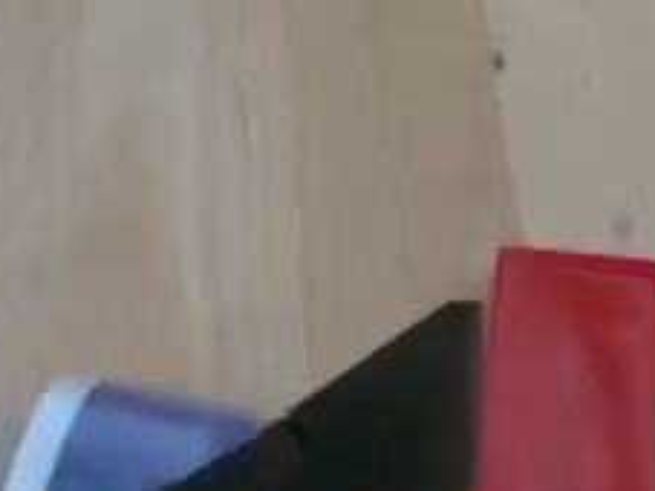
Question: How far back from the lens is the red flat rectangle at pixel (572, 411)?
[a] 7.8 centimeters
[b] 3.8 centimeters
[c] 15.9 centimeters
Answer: c

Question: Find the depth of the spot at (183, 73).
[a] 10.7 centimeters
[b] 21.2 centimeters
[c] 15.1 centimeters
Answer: b

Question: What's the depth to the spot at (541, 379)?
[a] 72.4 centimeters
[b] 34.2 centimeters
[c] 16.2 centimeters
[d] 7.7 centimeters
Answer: c

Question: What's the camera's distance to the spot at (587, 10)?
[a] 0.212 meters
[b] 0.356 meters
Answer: a

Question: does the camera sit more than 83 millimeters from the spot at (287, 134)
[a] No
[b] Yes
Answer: b

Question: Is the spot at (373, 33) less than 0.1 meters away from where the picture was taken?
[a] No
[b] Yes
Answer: a

